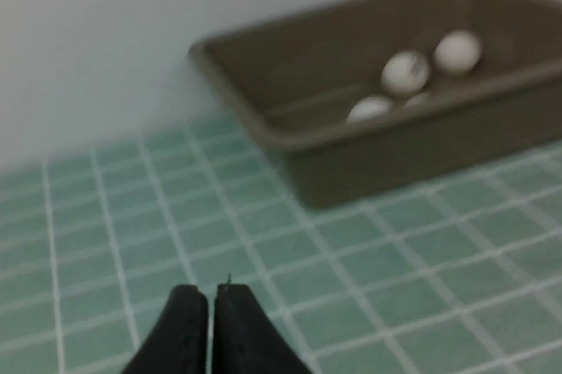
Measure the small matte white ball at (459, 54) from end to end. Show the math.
Physical size ≈ 4.0 cm
Endpoints: (443, 38), (473, 68)
Size in pixels = √((473 - 443)² + (68 - 38)²) = 42 px
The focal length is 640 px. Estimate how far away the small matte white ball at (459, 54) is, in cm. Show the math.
Depth = focal length · physical size / size in pixels = 640 · 4.0 / 42 = 61.0 cm
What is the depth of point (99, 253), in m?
0.511
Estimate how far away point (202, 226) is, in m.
0.516
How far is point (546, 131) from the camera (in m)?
0.501
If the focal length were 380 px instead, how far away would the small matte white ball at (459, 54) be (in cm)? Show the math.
Depth = focal length · physical size / size in pixels = 380 · 4.0 / 42 = 36.2 cm
